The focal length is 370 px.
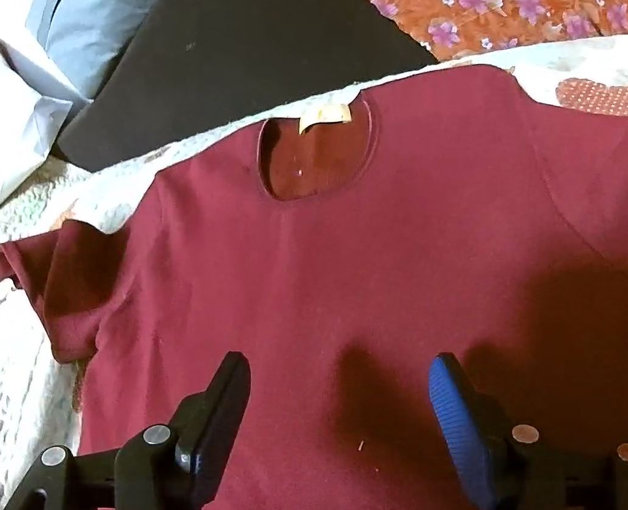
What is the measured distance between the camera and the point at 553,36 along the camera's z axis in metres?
0.258

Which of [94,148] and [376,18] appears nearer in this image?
[376,18]

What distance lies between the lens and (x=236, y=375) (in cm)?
10.1

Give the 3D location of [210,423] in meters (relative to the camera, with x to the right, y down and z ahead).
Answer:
(-0.025, 0.039, 0.079)

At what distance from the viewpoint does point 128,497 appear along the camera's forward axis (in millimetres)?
52

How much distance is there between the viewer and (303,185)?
0.750 feet

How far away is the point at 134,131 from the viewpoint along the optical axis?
47.0 cm

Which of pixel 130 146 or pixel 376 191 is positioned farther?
pixel 130 146

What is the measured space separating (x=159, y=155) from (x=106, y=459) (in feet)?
1.305

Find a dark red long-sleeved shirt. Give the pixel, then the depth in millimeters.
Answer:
(392, 272), 167 millimeters

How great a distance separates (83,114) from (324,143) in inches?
18.58

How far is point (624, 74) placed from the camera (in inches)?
7.33

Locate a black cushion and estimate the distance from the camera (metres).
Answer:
[240,42], 0.350 metres

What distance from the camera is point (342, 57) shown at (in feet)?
1.112

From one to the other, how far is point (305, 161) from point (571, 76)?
0.695 ft

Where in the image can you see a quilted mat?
(4, 381)

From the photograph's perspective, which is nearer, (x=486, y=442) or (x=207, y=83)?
(x=486, y=442)

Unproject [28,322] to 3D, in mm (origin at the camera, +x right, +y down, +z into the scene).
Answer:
(-296, 67, 298)

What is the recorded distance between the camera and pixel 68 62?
430 millimetres

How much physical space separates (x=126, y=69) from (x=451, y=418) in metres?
0.522
